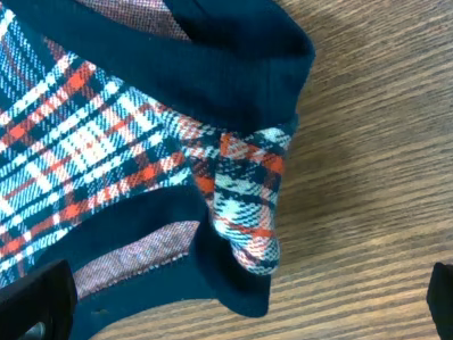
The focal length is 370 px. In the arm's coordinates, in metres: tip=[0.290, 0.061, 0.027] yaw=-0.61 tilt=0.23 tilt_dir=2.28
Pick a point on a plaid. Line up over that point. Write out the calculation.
Plaid: pixel (38, 141)
Where the gripper would land: (266, 261)
Gap right in the image ≈ -0.096 m
Gap up in the image ≈ 0.016 m
Image right, in the arm's axes = (cos(yaw), sin(yaw)) = (cos(-0.61), sin(-0.61)) = (0.820, -0.573)
Image up, in the arm's axes = (-sin(yaw), cos(yaw)) = (0.573, 0.820)
Move = gap right × image right + gap up × image up = -0.096 × (0.820, -0.573) + 0.016 × (0.573, 0.820) = (-0.070, 0.068) m
Goal = tip + move = (0.290, 0.061) + (-0.070, 0.068) = (0.220, 0.129) m
Length of the move = √((-0.070)² + 0.068²) = 0.098 m
Already lined up (within 0.02 m)? 0.098 ≥ 0.02, so no
